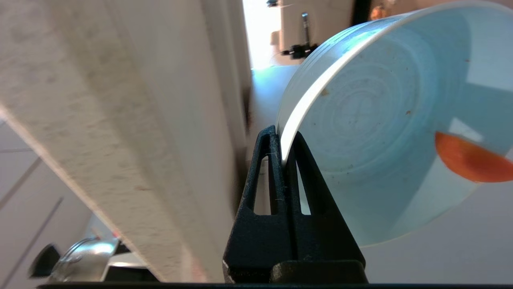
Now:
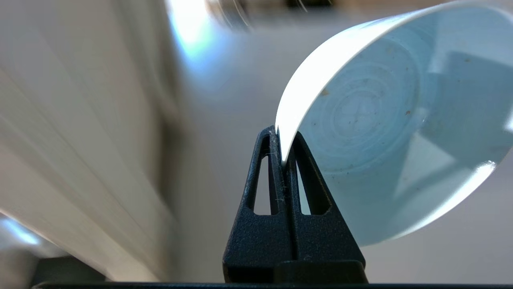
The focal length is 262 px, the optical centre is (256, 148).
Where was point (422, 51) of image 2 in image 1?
moved
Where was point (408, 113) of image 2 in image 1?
moved
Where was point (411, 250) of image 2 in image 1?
out of view
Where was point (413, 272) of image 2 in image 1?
out of view
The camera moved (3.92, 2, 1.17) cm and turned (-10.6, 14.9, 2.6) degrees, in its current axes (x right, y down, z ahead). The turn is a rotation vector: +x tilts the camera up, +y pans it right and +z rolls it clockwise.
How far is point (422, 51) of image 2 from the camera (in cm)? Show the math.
Same point in image 1: it moved, so can't triangulate
Estimated depth: about 13.6 cm
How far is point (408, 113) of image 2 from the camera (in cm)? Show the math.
Same point in image 1: it moved, so can't triangulate
Estimated depth: about 16.6 cm
